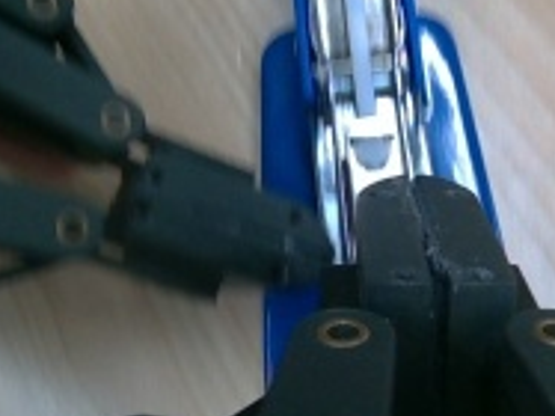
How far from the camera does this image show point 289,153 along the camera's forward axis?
0.498 ft

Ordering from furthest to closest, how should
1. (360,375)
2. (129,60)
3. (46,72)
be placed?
(129,60) > (46,72) > (360,375)

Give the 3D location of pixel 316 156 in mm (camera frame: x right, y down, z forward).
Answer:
(9, -11, 141)

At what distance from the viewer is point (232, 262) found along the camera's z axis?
4.59 inches

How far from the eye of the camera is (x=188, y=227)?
4.48 inches

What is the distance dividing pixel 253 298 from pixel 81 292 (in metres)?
0.042

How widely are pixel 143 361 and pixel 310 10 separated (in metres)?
0.088

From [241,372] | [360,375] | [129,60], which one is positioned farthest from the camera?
[129,60]

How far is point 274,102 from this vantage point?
0.511ft

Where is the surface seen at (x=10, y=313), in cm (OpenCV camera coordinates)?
(-6.3, 2.5, 16.3)

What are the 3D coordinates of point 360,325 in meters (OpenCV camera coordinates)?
(0.009, 0.013, 0.070)

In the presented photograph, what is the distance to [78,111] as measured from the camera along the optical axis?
11.0cm

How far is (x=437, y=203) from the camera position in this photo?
0.087 m

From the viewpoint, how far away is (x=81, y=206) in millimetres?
108

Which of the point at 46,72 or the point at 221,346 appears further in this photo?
the point at 221,346

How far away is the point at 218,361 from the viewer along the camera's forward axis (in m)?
0.153

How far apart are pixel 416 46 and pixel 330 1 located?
0.071ft

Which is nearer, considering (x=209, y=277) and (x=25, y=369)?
(x=209, y=277)

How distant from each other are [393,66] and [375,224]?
2.25 inches

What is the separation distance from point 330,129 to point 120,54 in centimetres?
7.2

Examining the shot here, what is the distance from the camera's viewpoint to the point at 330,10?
0.137 metres

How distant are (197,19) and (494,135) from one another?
8.5cm
